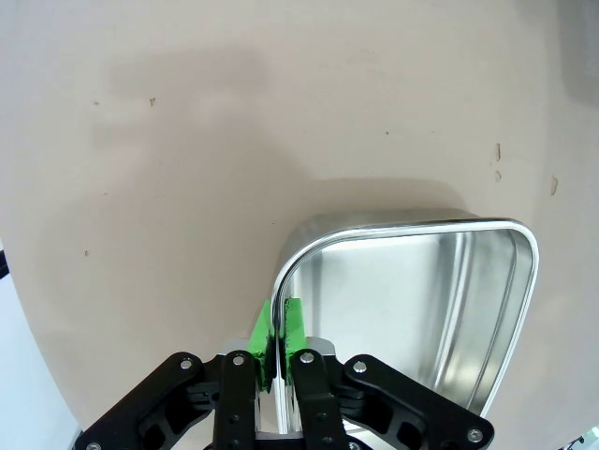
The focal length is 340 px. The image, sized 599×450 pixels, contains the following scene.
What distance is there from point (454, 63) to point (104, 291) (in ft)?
0.783

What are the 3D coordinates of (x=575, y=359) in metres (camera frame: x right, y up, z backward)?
(0.283, -0.133, -0.246)

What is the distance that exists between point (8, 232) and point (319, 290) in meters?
0.205

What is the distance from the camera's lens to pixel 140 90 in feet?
0.482

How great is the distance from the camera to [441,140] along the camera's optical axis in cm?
16.7

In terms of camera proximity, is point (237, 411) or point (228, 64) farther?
point (228, 64)

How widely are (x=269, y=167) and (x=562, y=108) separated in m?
0.193

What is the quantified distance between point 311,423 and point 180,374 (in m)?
0.045

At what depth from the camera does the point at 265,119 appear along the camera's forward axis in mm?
157

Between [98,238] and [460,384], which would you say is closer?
[98,238]

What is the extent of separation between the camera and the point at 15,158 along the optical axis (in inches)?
5.88

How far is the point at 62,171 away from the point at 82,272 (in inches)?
2.44

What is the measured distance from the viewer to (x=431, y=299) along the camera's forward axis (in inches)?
7.84

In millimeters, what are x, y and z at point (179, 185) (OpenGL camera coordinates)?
(-61, 23, -165)

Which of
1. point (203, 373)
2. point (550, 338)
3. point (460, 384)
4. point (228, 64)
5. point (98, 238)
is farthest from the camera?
point (550, 338)

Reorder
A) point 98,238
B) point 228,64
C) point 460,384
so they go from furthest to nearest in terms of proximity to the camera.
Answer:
point 460,384 > point 98,238 > point 228,64

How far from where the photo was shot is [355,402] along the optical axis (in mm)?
98

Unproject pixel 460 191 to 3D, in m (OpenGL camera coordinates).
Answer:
(0.091, 0.022, -0.177)

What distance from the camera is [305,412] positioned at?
8.1 centimetres

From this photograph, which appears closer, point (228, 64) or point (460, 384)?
point (228, 64)

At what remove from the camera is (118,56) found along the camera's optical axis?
140 millimetres

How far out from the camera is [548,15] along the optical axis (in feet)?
0.465

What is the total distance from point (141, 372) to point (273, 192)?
155 millimetres
